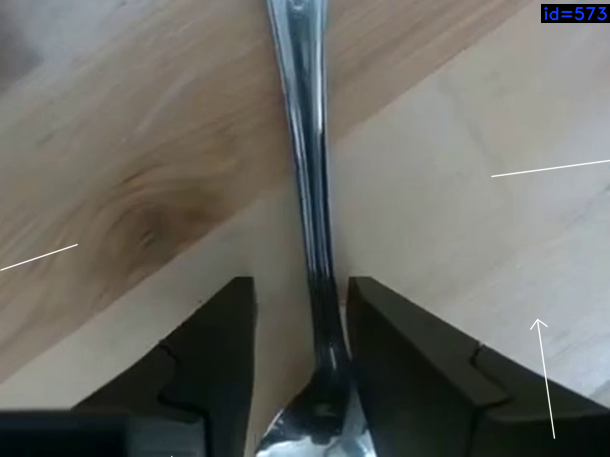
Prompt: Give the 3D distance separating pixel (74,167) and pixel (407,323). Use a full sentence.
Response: Measured in 3D, the distance from pixel (74,167) to pixel (407,323) is 0.065 m.

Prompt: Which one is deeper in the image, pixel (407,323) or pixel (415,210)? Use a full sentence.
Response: Looking at pixel (415,210) and pixel (407,323), the one further back is pixel (415,210).

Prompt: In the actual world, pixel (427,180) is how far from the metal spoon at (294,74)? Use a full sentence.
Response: The distance from pixel (427,180) to the metal spoon at (294,74) is 0.035 m.

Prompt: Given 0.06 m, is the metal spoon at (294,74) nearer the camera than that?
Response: nope

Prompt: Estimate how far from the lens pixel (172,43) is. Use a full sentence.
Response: Judging by eye, pixel (172,43) is 0.093 m from the camera.

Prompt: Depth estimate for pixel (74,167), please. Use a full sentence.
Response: Pixel (74,167) is at a depth of 0.095 m.

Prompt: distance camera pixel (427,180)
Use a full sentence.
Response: Pixel (427,180) appears at a camera distance of 0.110 m.

